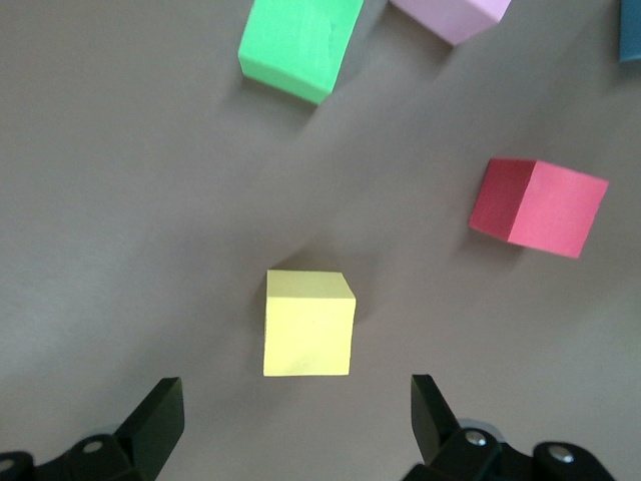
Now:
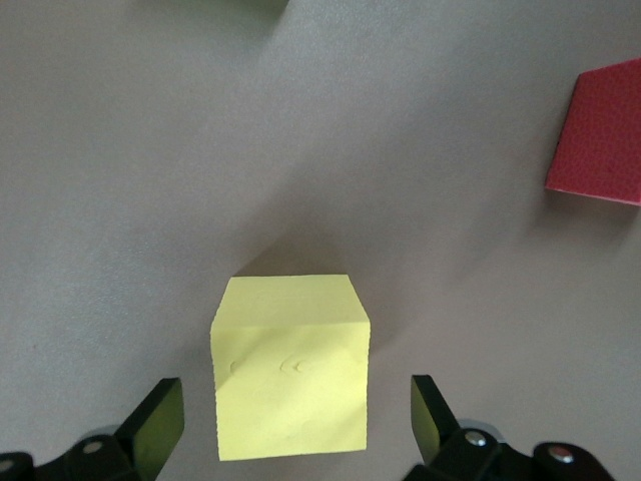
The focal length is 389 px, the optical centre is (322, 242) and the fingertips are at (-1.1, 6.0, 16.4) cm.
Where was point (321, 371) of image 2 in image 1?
[326, 326]
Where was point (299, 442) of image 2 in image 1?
[310, 367]
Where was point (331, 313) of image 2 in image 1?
[333, 292]
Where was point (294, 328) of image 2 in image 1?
[313, 299]
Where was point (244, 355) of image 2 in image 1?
[284, 313]
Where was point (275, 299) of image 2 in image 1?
[299, 284]
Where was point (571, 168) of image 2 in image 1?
[484, 216]
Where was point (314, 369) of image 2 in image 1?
[322, 324]
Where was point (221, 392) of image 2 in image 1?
[270, 333]
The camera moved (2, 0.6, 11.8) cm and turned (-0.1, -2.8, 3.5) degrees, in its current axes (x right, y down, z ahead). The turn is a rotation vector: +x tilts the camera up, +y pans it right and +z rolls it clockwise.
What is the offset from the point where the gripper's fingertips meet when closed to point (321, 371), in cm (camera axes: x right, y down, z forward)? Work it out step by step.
Same point in image 1: (326, 326)
Lens distortion: small
Without the rotation = (326, 326) rotated by (0.1, 2.8, -3.5) degrees = (350, 324)
Shift in y = 324 − 371 = -47 px
Pixels from centre = 324 − 242 = 82 px
Depth = (focal length × move down − pixels from centre × move ahead) / shift = (389 × 0.6 − 82 × 11.8) / (-47) = (233.4 − 967.6) / (-47) = -734.2 / (-47) = 15.6 cm
Right of the camera = (x − centre x) × depth / focal length = (321 − 322) × 15.6 / 389 = 0.0 cm
Down from the camera = (y − centre y) × depth / focal length = (371 − 242) × 15.6 / 389 = 5.2 cm
From the fingertips = (right, down, depth) − fingertips = (0.0, 5.2, 15.6) − (-1.1, 6.0, 16.4) = (1.1, -0.8, -0.8) cm
Is that point where the fingertips would close? yes
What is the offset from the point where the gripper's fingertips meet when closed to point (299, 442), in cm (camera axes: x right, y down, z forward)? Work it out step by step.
Same point in image 1: (310, 367)
Lens distortion: small
Without the rotation = (310, 367) rotated by (0.1, 2.8, -3.5) degrees = (337, 366)
Shift in y = 366 − 442 = -76 px
Pixels from centre = 366 − 242 = 124 px
Depth = (focal length × move down − pixels from centre × move ahead) / shift = (389 × 0.6 − 124 × 11.8) / (-76) = (233.4 − 1463.2) / (-76) = -1229.8 / (-76) = 16.2 cm
Right of the camera = (x − centre x) × depth / focal length = (299 − 322) × 16.2 / 389 = -1.0 cm
Down from the camera = (y − centre y) × depth / focal length = (442 − 242) × 16.2 / 389 = 8.3 cm
From the fingertips = (right, down, depth) − fingertips = (-1.0, 8.3, 16.2) − (-1.1, 6.0, 16.4) = (0.1, 2.3, -0.2) cm
Is that point where the fingertips would close? no
